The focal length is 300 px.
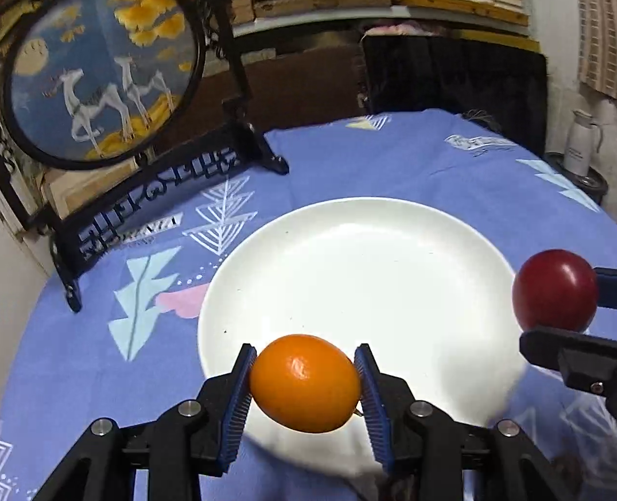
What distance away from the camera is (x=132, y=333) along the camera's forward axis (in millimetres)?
262

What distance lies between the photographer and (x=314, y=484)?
14.4 centimetres

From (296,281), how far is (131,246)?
273 mm

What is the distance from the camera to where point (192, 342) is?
24.3cm

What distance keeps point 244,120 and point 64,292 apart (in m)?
0.394

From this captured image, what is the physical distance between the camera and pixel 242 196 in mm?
429

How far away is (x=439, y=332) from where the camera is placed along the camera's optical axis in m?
0.207

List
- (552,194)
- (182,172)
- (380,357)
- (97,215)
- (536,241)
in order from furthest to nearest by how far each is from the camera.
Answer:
(182,172) → (97,215) → (552,194) → (536,241) → (380,357)

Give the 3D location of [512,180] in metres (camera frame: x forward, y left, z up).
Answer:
(0.346, -0.287, 0.106)

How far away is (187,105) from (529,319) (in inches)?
18.04

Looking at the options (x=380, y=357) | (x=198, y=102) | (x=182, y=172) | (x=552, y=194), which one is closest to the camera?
(x=380, y=357)

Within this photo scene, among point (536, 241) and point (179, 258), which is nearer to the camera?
point (536, 241)

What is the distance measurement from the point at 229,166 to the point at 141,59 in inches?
9.33

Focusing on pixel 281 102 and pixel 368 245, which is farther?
pixel 281 102

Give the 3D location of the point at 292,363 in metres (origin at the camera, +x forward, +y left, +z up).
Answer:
(0.091, 0.005, -0.036)

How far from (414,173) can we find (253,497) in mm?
411

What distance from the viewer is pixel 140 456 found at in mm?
55

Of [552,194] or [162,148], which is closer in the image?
[552,194]

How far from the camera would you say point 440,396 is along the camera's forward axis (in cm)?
16.9

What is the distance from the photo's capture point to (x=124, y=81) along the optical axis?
30.3 cm

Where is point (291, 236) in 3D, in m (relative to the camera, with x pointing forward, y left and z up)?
(0.298, 0.017, 0.014)

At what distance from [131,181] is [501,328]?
471 mm

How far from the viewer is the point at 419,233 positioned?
280 millimetres
